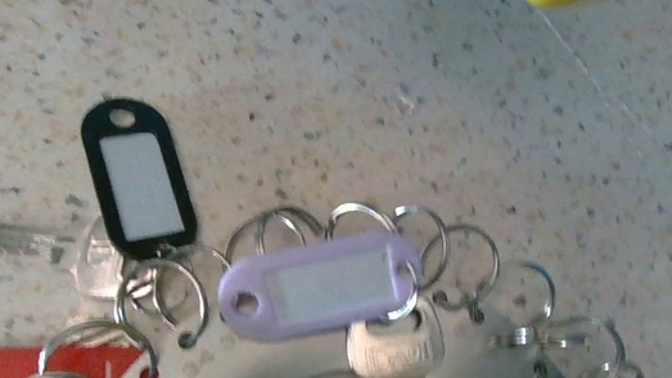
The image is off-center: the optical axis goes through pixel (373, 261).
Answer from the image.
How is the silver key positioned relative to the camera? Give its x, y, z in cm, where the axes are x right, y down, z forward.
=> 0.6, 2.7, 13.3
